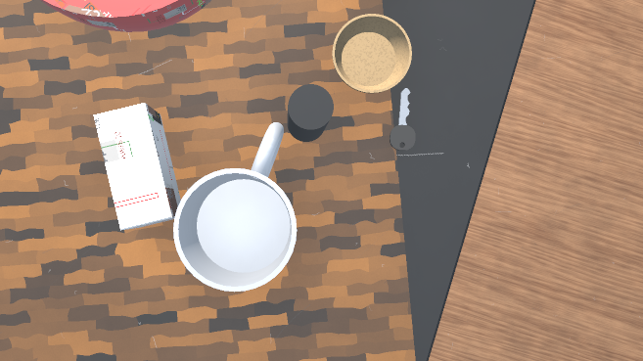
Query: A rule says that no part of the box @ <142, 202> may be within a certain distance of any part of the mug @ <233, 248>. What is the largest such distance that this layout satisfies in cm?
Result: roughly 0.7 cm
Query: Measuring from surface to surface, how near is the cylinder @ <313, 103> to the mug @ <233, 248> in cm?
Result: roughly 0.5 cm
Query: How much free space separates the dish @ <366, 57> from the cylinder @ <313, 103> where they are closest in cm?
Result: roughly 2.3 cm
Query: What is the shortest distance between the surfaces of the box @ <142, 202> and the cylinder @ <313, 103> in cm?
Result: roughly 8.8 cm
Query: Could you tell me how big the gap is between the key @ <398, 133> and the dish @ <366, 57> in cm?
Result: roughly 1.0 cm
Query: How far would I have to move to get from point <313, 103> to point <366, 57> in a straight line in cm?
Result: roughly 10.1 cm
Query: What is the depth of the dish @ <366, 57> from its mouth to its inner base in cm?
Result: roughly 2.0 cm
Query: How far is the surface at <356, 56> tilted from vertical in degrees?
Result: roughly 90 degrees
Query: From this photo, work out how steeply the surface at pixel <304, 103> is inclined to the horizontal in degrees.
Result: roughly 0 degrees
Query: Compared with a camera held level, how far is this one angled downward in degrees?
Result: roughly 86 degrees
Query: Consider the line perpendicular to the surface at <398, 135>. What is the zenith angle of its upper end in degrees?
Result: roughly 0 degrees
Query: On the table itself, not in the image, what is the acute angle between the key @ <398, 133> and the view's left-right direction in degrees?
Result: roughly 85 degrees
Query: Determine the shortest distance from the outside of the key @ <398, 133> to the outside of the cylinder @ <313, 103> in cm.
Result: roughly 4.7 cm
